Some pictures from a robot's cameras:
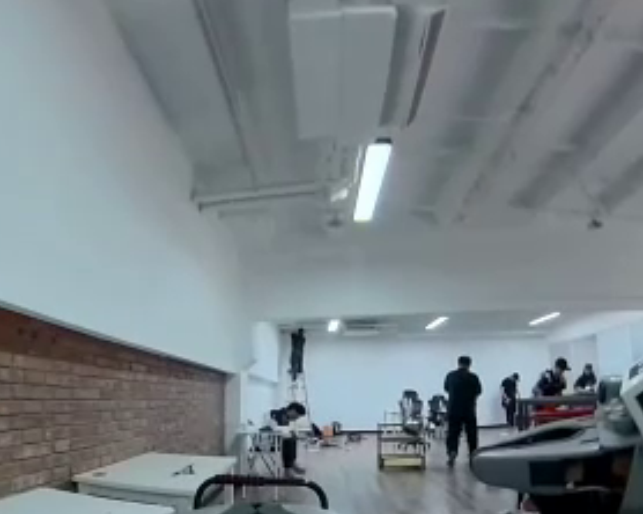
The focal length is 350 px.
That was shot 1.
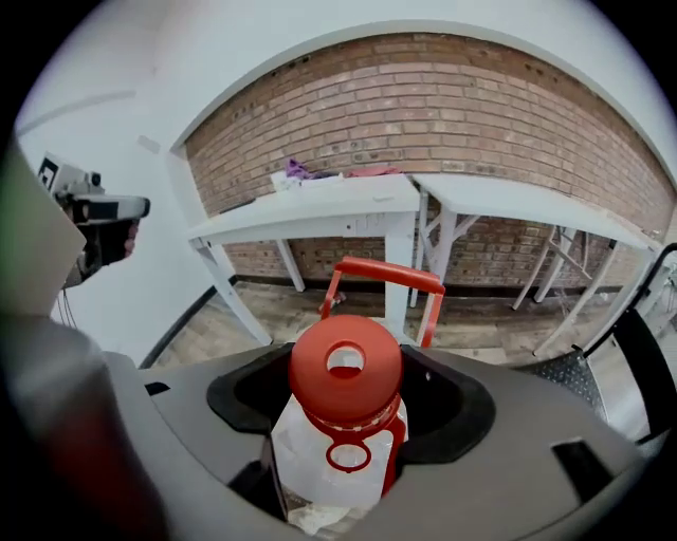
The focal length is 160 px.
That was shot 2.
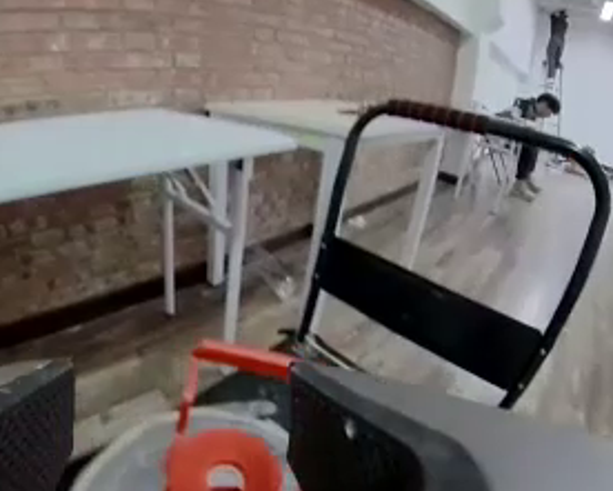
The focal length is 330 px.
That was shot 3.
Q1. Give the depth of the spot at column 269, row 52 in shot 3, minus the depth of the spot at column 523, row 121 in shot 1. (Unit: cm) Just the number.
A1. -172

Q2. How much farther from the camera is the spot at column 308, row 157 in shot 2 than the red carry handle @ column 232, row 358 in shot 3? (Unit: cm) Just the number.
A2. 49

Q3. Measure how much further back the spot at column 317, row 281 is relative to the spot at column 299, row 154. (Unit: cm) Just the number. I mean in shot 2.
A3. 50

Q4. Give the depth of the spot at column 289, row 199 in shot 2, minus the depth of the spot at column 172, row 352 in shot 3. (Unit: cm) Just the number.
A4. -65

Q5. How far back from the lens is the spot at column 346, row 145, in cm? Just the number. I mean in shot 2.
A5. 65

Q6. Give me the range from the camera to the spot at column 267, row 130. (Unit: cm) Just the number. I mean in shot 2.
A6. 67

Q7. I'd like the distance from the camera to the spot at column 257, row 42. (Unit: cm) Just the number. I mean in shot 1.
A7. 213

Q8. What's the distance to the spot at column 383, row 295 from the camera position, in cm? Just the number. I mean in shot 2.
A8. 110

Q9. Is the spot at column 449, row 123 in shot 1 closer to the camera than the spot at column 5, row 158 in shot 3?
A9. no

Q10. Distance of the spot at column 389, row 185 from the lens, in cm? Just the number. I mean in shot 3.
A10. 251

